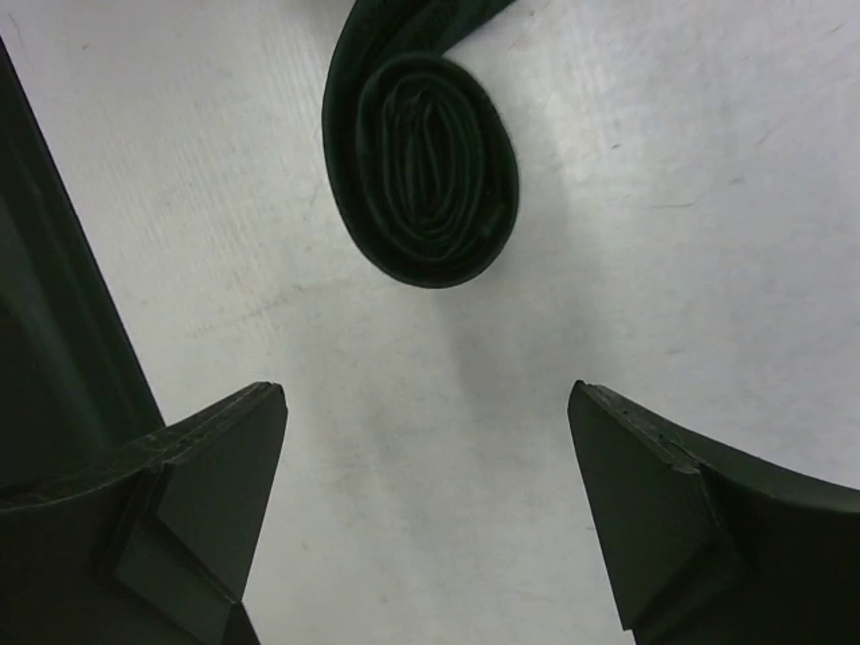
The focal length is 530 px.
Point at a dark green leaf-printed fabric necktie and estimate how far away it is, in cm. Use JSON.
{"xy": [419, 153], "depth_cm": 20.3}
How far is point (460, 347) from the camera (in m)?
0.27
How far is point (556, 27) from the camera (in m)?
0.22
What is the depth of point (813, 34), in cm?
20.7
